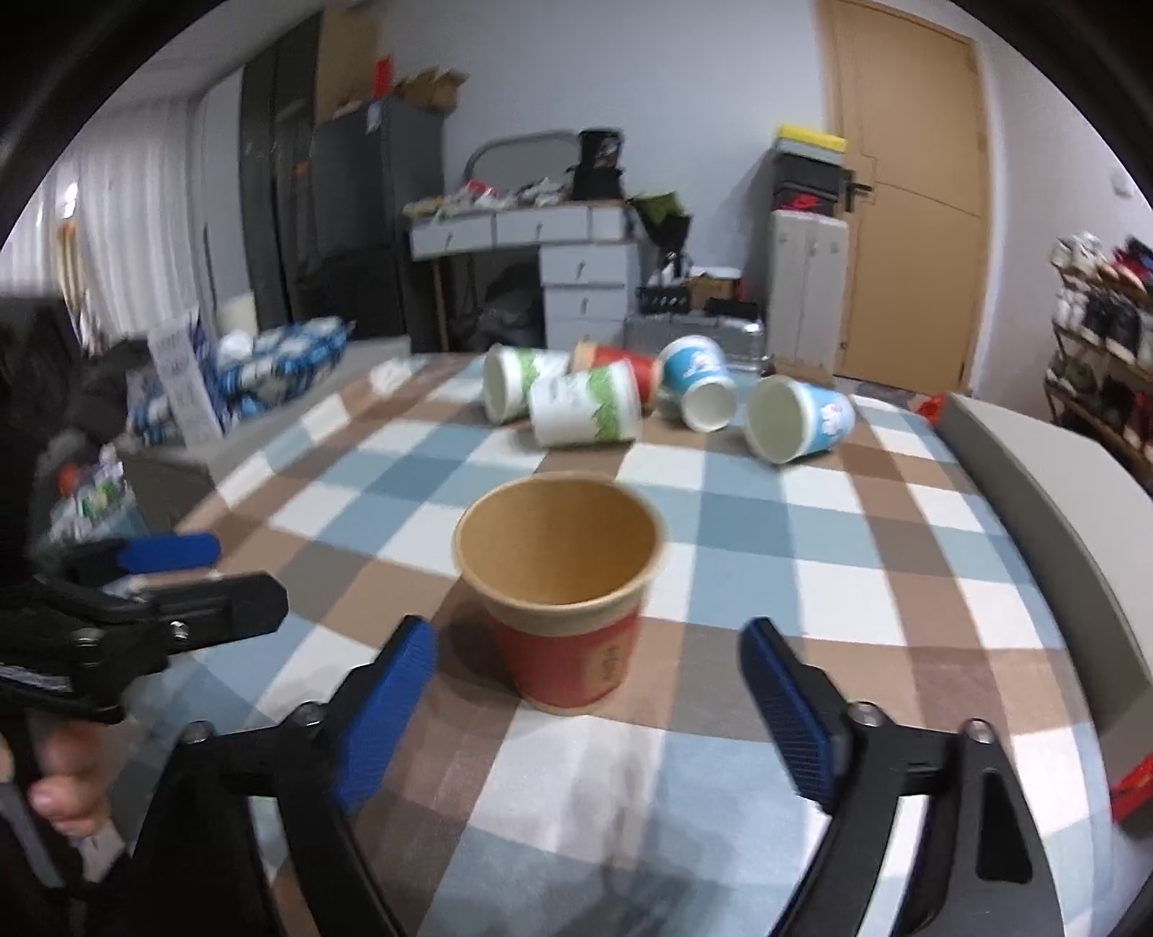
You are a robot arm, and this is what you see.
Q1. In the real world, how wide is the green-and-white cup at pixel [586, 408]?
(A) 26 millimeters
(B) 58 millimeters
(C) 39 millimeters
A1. B

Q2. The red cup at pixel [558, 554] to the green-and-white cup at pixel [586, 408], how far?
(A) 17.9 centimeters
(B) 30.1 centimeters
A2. A

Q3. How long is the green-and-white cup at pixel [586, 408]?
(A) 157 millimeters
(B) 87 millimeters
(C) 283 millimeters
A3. B

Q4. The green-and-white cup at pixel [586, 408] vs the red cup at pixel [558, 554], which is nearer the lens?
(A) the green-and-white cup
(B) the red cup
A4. B

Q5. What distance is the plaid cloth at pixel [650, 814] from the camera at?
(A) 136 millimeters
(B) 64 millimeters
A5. A

